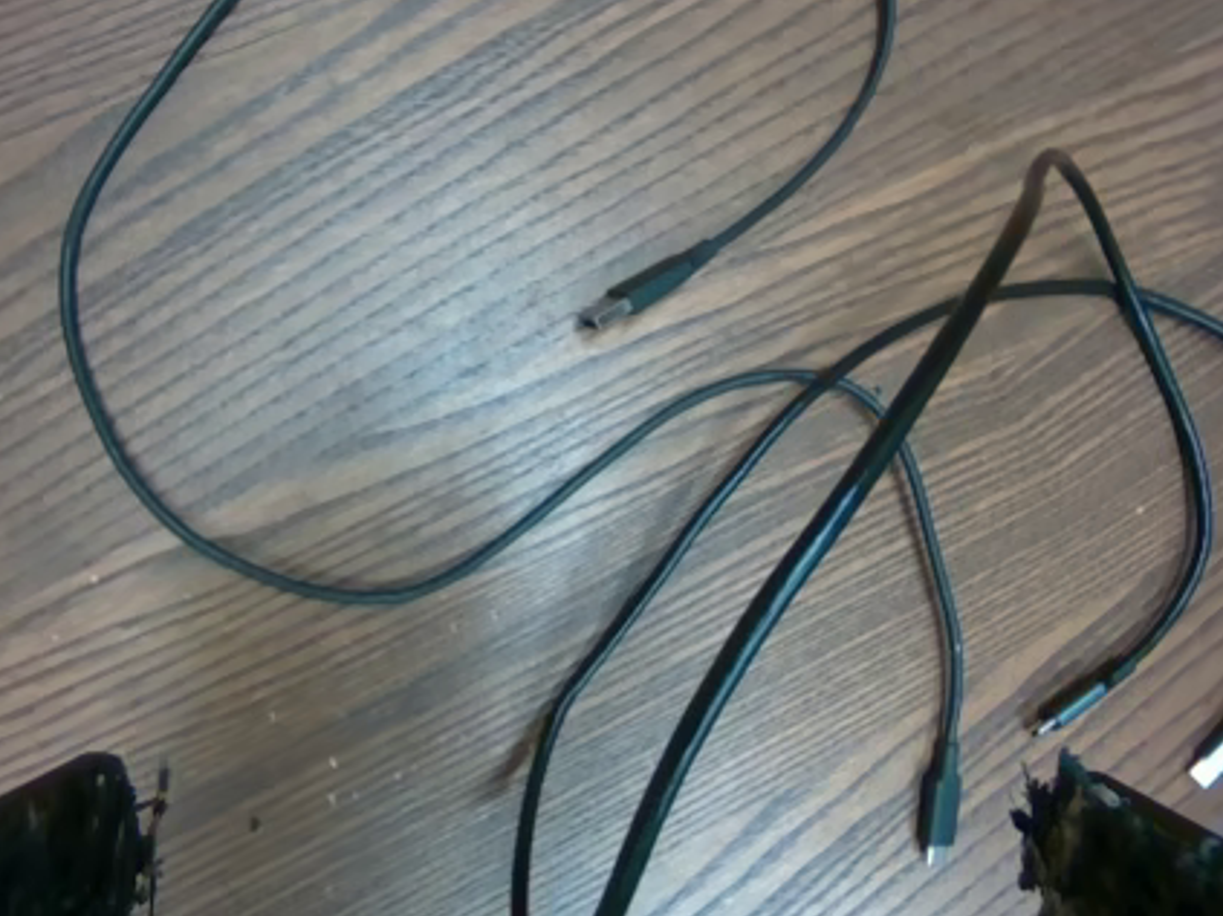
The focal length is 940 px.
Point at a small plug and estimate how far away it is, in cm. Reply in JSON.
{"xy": [941, 790], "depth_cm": 31.0}
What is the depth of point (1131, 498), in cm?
33.1
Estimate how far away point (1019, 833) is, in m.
0.32
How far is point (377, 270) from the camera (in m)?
0.29
